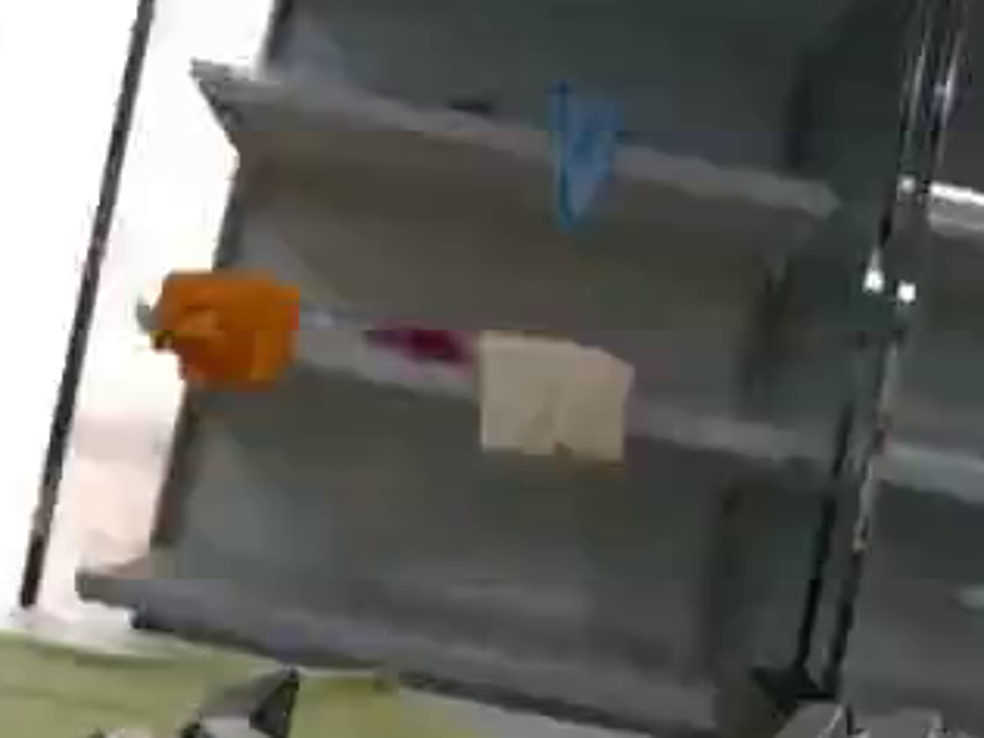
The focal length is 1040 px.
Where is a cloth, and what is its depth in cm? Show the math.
Location: (552, 381)
Edges: (480, 390), (628, 403)
Size in pixels = √((628 - 480)² + (403 - 390)²) = 149 px
True size ≈ 19.4 cm
Depth = focal length · true size / size in pixels = 1040 · 19.4 / 149 = 135.4 cm
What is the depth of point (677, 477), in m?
1.694
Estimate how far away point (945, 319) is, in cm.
154.5
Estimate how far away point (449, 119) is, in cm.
138.0
